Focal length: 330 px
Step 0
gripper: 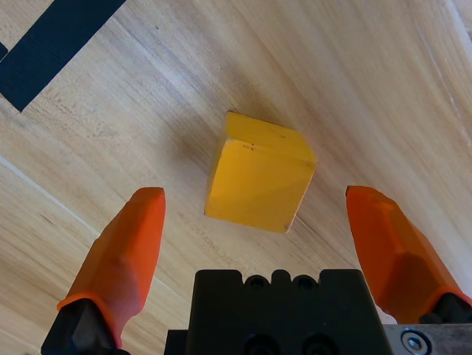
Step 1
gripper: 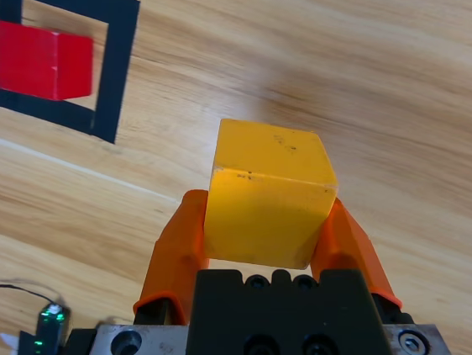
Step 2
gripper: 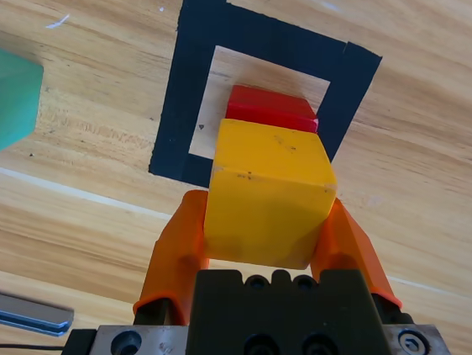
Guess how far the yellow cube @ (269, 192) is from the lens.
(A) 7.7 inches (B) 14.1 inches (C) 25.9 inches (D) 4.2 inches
D
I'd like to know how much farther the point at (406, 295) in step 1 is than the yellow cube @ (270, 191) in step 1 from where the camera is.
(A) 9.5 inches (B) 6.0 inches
B
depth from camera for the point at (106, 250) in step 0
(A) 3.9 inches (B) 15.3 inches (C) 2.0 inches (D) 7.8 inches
A
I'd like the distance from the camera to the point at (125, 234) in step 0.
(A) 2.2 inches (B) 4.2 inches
B
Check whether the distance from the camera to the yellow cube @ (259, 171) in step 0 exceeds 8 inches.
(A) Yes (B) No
B
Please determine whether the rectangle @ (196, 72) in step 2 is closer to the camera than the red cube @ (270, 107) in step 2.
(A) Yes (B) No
B
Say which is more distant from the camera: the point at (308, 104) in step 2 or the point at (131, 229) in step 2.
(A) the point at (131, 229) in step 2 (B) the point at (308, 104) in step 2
A
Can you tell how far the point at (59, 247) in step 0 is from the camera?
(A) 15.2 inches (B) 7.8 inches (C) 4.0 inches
B
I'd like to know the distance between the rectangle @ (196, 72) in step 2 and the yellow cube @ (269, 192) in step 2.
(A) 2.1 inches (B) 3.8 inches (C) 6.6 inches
B
